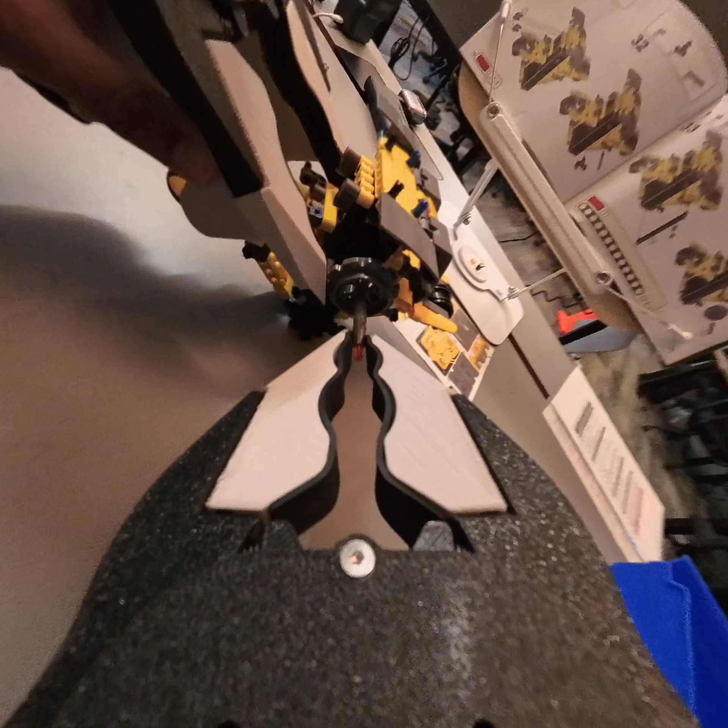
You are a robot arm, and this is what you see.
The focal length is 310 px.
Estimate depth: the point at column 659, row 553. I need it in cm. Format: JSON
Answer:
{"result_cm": 45.9}
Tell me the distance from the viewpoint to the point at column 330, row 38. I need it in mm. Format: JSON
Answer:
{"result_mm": 493}
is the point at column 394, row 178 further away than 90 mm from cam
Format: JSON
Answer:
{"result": true}
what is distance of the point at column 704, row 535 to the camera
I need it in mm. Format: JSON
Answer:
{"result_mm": 1429}
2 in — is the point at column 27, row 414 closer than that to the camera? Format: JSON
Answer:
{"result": false}
